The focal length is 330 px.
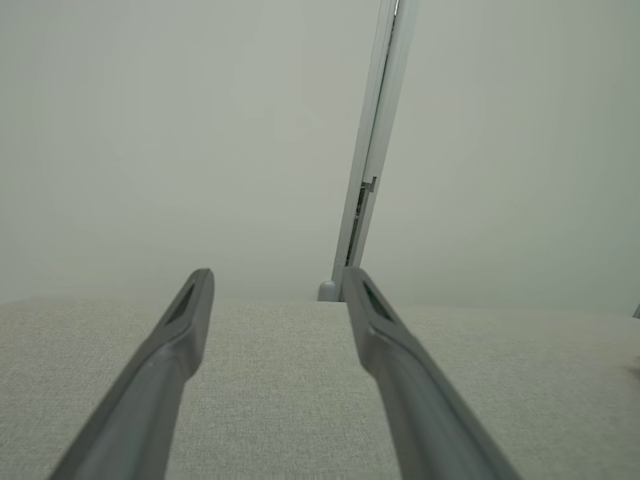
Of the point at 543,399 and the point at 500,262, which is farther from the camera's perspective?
the point at 500,262

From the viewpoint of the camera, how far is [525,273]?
3.083 feet

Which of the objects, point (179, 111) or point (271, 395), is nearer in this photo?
point (271, 395)

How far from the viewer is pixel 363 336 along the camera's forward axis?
0.085 metres

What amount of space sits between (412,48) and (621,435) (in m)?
0.709

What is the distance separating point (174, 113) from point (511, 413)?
2.347 ft

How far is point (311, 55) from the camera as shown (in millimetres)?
668

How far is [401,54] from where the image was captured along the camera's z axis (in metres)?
0.714

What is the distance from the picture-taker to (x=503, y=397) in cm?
32.3

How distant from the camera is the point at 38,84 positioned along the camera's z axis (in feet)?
1.857

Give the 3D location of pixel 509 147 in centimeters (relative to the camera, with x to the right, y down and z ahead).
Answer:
(44.1, -21.8, 81.4)

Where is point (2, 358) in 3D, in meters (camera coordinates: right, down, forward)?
(-0.308, 0.115, 0.273)

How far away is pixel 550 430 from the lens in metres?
0.292

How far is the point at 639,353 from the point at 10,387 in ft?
2.397

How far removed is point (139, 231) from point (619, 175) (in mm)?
1206

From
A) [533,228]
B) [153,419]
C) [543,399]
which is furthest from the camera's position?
[533,228]

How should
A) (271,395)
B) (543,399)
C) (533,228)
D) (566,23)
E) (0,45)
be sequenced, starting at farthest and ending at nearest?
(533,228), (566,23), (0,45), (543,399), (271,395)

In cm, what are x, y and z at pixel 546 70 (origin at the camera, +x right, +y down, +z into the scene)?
(50.3, -37.9, 77.7)

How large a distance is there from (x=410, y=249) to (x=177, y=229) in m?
0.567

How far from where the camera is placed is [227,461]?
0.708ft

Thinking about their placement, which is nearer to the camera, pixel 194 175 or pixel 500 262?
pixel 194 175

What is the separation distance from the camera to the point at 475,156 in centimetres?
80.3

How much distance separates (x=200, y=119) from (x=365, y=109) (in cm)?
35.0
